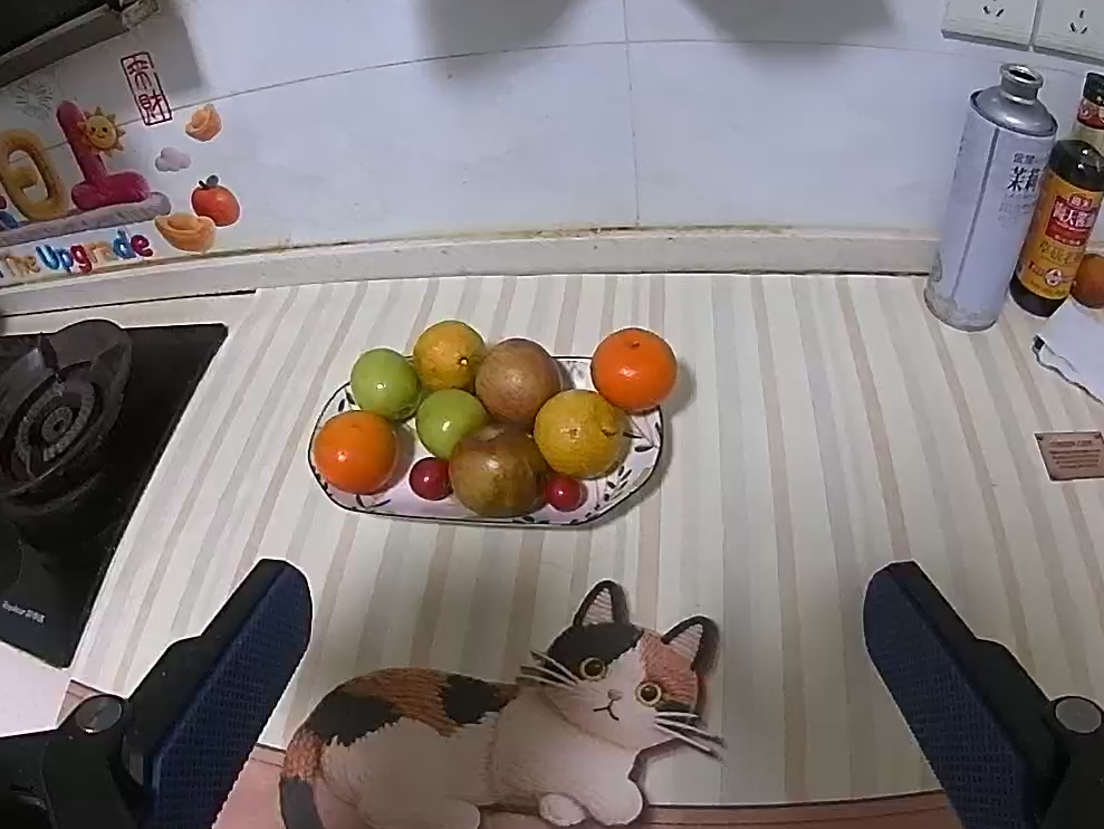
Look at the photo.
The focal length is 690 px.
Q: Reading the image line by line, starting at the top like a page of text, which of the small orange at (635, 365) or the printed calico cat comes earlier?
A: The small orange.
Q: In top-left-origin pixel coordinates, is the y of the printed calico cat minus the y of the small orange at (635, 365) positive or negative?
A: Positive.
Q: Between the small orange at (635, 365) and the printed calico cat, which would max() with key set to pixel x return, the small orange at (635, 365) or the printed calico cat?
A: The small orange.
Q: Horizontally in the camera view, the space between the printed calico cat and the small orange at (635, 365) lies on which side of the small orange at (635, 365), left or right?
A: Left.
